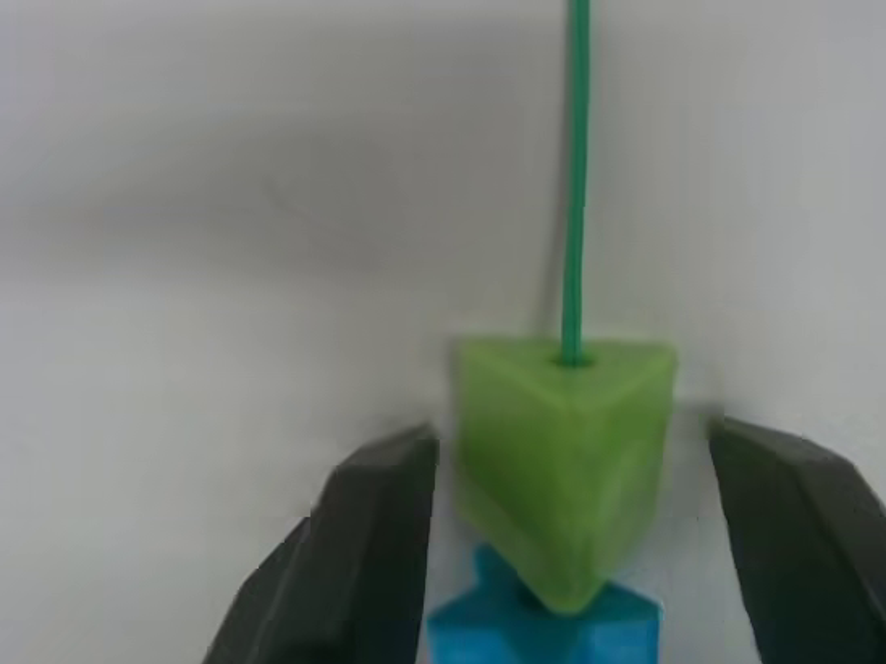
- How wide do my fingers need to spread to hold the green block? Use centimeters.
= 2.9
